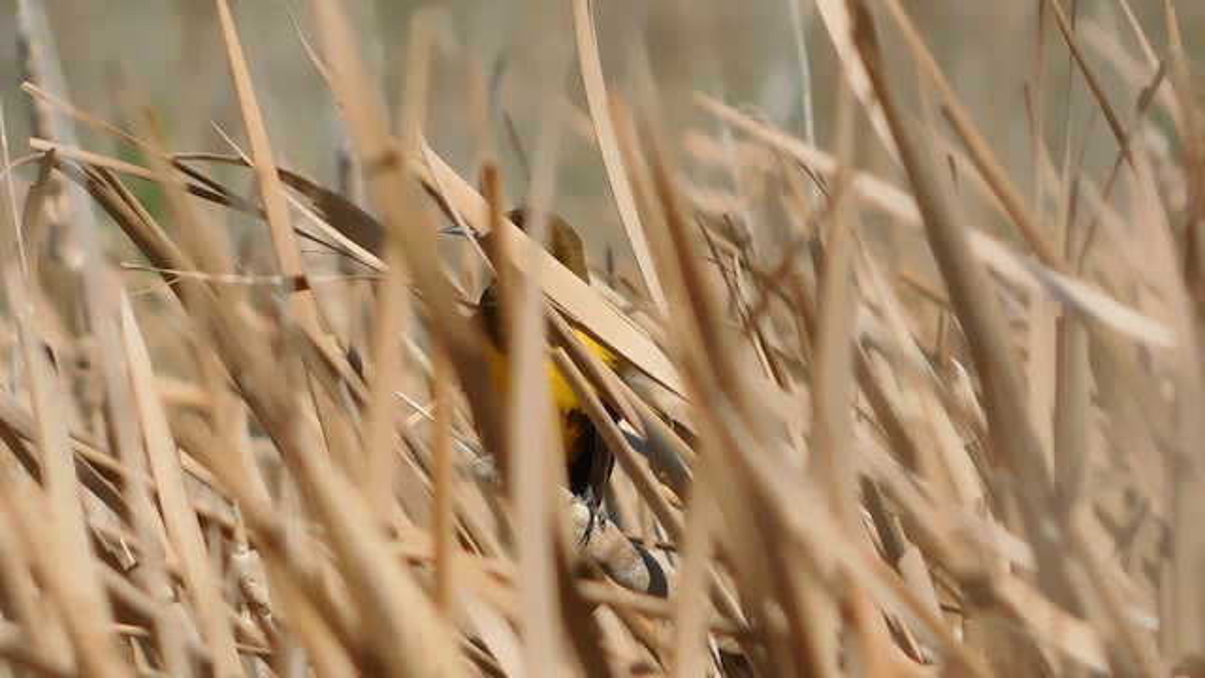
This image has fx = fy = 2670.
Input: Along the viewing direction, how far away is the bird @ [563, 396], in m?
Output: Depth: 0.983 metres.
